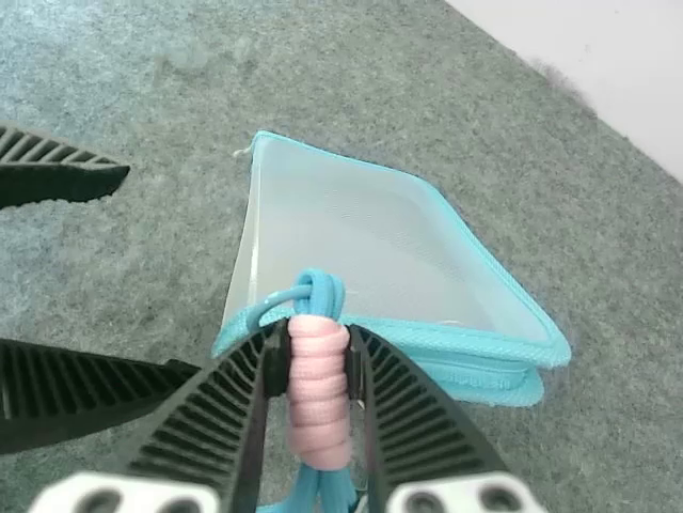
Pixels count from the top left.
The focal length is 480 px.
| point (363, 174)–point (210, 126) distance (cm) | 11.3 |
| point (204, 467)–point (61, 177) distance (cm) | 9.7 |
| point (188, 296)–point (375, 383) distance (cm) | 20.5 |
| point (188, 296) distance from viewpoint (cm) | 28.6 |
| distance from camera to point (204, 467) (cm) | 8.1 |
